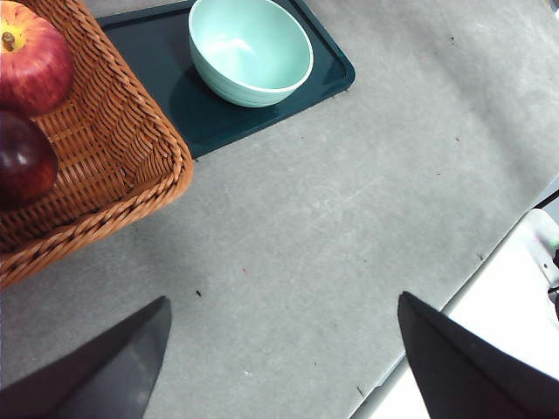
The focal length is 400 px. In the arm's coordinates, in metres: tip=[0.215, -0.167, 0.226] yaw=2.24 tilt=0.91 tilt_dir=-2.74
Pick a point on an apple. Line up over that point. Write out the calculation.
Apple: at (34, 58)
Where the gripper would land: (197, 379)
Offset right in the image ~ -0.140 m
Offset up in the image ~ 0.182 m
Image right, in the arm's axes = (cos(yaw), sin(yaw)) = (cos(2.24), sin(2.24)) = (-0.620, 0.784)
Image up, in the arm's axes = (-sin(yaw), cos(yaw)) = (-0.784, -0.620)
Move = offset right * image right + offset up * image up = -0.140 * (-0.620, 0.784) + 0.182 * (-0.784, -0.620) = (-0.056, -0.223) m
New position = tip + move = (0.215, -0.167) + (-0.056, -0.223) = (0.159, -0.390) m
Distance to move = sqrt((-0.056)**2 + (-0.223)**2) = 0.230 m
Lined up already (within 0.02 m)? 0.230 >= 0.02, so no
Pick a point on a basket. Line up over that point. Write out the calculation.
Basket: at (121, 166)
Where the gripper would land: (197, 379)
Offset right in the image ~ -0.081 m
Offset up in the image ~ 0.155 m
Image right, in the arm's axes = (cos(yaw), sin(yaw)) = (cos(2.24), sin(2.24)) = (-0.620, 0.784)
Image up, in the arm's axes = (-sin(yaw), cos(yaw)) = (-0.784, -0.620)
Move = offset right * image right + offset up * image up = -0.081 * (-0.620, 0.784) + 0.155 * (-0.784, -0.620) = (-0.071, -0.160) m
New position = tip + move = (0.215, -0.167) + (-0.071, -0.160) = (0.144, -0.327) m
Distance to move = sqrt((-0.071)**2 + (-0.160)**2) = 0.175 m
Lined up already (within 0.02 m)? 0.175 >= 0.02, so no
